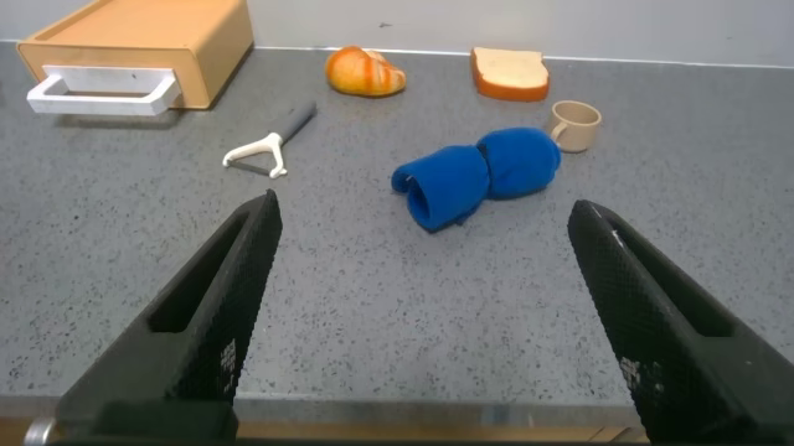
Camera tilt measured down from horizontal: 44°
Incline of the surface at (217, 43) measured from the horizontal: 90°
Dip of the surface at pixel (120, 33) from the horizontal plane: 1°
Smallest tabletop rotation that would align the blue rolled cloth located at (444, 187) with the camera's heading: 67°
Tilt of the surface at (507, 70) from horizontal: 0°
